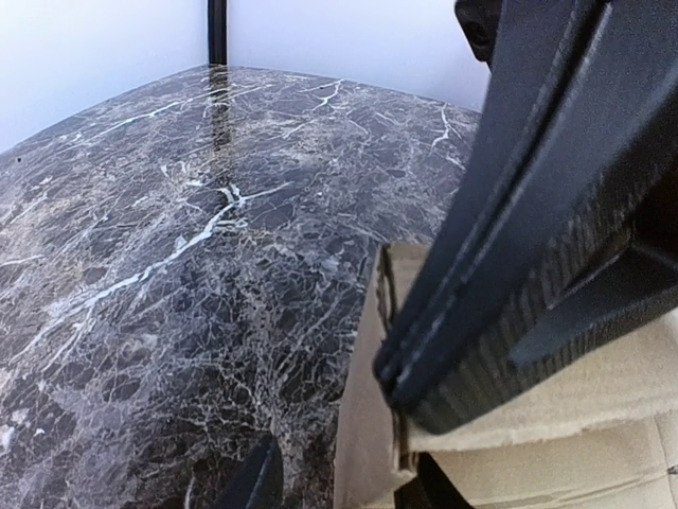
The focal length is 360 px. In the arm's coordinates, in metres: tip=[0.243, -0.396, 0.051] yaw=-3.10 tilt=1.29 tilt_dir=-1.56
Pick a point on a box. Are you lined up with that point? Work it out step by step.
Box: pixel (519, 466)
Spot straight below the gripper: (329, 482)
Offset right in the picture ≈ 0.078 m
Offset up in the picture ≈ 0.000 m
Picture right, in the arm's axes = (cos(yaw), sin(yaw)) = (cos(-3.10), sin(-3.10)) = (-0.999, -0.042)
Picture up, in the arm's axes = (-sin(yaw), cos(yaw)) = (0.042, -0.999)
Move = offset right * picture right + offset up * picture up = 0.078 * (-0.999, -0.042) + 0.000 * (0.042, -0.999) = (-0.078, -0.003) m
Goal = tip + move = (0.243, -0.396) + (-0.078, -0.003) = (0.165, -0.399) m
Length of the move = sqrt((-0.078)^2 + (-0.003)^2) = 0.078 m
Lined up (within 0.02 m)? 0.078 >= 0.02, so no
